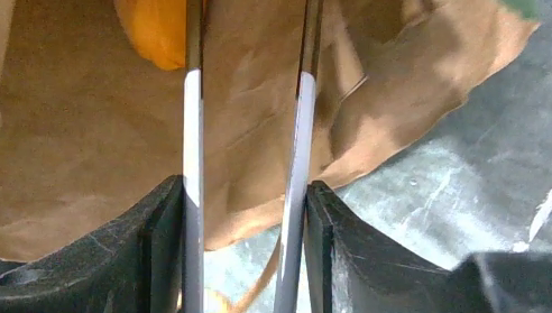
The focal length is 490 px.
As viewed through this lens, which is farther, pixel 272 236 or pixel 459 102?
pixel 272 236

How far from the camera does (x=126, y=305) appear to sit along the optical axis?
81 millimetres

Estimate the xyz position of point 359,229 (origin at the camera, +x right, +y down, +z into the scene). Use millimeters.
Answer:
(17, 15, 100)

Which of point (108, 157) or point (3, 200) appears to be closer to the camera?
point (3, 200)

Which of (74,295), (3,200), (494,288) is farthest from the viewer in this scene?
(3,200)

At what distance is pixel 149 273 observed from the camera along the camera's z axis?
95mm

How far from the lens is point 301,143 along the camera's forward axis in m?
0.13

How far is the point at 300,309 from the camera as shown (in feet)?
0.81

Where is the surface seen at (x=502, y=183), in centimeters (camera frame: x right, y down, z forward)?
(7.1, 0.8, 15.5)

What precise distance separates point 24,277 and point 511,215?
0.448ft

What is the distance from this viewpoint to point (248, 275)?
0.28m

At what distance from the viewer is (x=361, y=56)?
0.645 ft

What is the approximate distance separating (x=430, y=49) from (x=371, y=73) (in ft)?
0.09

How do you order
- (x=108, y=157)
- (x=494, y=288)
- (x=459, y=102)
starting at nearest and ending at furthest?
(x=494, y=288) → (x=459, y=102) → (x=108, y=157)

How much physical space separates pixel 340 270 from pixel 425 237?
0.366 ft

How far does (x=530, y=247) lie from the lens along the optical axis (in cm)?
14.9

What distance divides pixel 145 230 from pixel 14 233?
16.1cm

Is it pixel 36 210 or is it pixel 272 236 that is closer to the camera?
pixel 36 210

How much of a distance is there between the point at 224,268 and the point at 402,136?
16.9cm

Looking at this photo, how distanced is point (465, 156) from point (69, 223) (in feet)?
0.61

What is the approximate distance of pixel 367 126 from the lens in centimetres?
18.9

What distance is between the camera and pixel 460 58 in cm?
15.8

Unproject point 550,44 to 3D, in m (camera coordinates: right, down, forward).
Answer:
(0.079, -0.033, 0.140)
